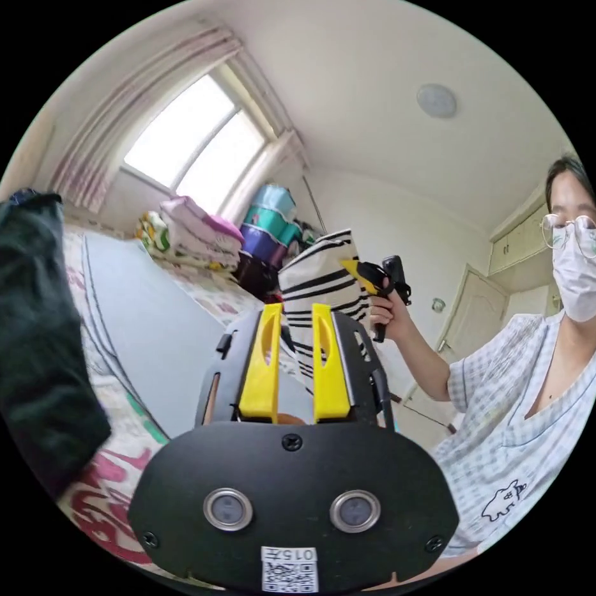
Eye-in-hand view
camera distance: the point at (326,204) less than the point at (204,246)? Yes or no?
no

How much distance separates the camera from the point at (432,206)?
I'd estimate 2.38 meters.

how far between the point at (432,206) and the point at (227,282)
My estimate is 3.47 meters.

